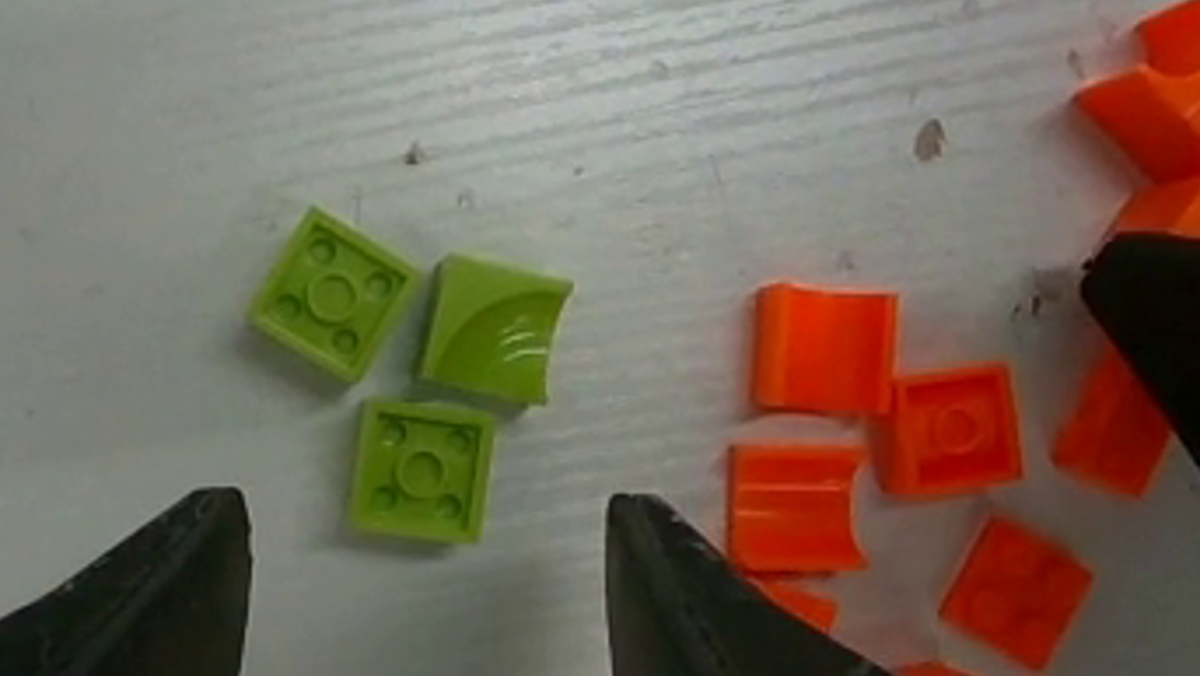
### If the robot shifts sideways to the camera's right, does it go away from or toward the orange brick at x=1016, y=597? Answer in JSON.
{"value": "toward"}

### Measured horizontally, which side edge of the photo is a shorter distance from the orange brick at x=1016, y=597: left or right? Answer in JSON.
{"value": "right"}

